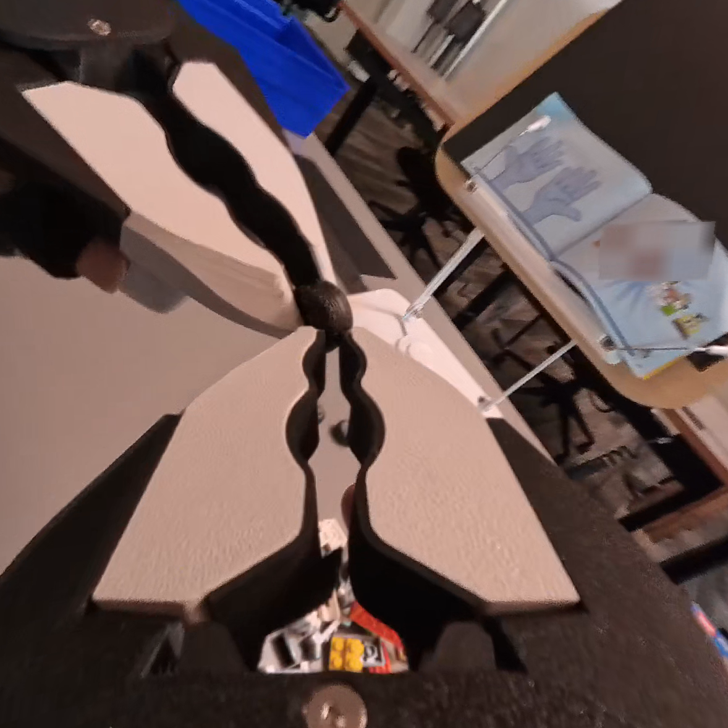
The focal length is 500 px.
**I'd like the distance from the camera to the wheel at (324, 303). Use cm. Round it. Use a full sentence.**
The wheel at (324, 303) has a depth from the camera of 14 centimeters.

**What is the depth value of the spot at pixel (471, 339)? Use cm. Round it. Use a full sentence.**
The camera sees the spot at pixel (471, 339) at a depth of 271 centimeters.

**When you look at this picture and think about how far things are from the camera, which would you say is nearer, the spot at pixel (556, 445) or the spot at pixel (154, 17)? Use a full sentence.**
When the spot at pixel (556, 445) and the spot at pixel (154, 17) are compared by distance to the camera, the closer is the spot at pixel (154, 17).

